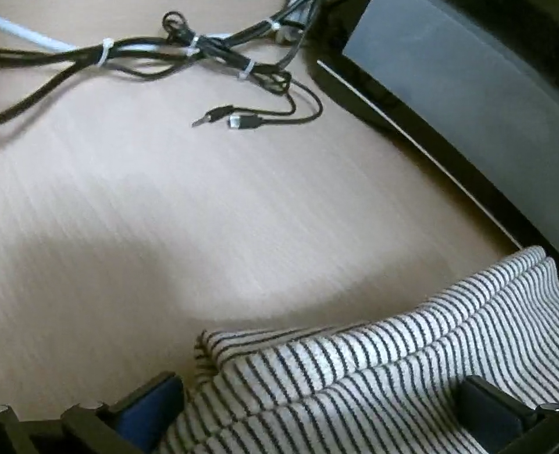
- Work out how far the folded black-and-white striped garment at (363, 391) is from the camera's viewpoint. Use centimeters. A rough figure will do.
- 12 cm.
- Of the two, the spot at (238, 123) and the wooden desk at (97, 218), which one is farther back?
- The spot at (238, 123).
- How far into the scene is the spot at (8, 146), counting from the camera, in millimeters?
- 196 mm.
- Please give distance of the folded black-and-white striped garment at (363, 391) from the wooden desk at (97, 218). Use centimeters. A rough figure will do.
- 14 cm.
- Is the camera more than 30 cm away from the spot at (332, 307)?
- Nope.
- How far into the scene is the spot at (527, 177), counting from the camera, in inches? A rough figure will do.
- 11 in.
